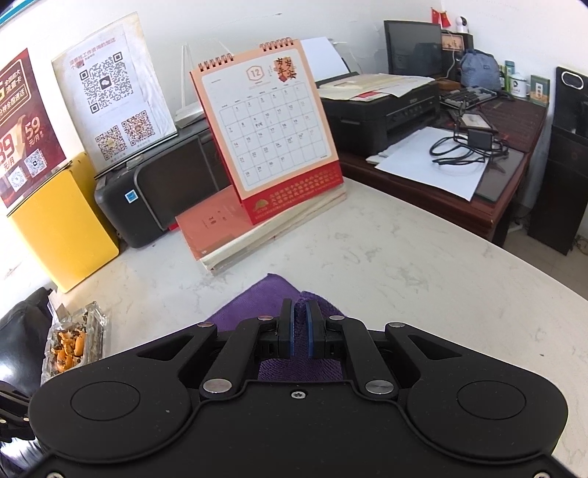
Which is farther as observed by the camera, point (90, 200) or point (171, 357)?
point (90, 200)

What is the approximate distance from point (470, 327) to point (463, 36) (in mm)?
1697

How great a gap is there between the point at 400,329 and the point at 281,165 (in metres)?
0.350

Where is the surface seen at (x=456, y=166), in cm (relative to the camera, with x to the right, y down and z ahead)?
(33.7, -16.4, 50.1)

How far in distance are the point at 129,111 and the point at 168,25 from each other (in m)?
0.323

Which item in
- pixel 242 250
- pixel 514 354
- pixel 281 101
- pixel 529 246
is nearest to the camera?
pixel 514 354

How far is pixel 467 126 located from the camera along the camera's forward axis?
65.4cm

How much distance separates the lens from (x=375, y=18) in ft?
2.811

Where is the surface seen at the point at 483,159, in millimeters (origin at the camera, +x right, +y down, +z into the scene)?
(426, -195, 507)

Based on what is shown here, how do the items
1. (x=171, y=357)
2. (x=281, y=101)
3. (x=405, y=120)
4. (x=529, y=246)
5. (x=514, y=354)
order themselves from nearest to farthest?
(x=171, y=357) < (x=514, y=354) < (x=281, y=101) < (x=405, y=120) < (x=529, y=246)

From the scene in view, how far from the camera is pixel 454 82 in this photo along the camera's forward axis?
1.085 m

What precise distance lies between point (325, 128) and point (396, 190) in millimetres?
210

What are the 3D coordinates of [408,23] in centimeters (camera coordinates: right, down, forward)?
(47.3, -94.2, 82.3)

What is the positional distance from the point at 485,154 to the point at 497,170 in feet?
0.194

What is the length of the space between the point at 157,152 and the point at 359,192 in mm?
379

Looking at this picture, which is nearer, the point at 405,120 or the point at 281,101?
the point at 281,101

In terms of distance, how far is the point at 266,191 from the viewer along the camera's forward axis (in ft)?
1.336

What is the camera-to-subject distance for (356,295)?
318 mm

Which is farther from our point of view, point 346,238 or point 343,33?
point 343,33

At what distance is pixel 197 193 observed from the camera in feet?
1.708

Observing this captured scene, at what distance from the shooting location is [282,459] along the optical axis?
3.7cm

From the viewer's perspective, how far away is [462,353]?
66mm

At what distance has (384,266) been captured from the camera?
34.0cm
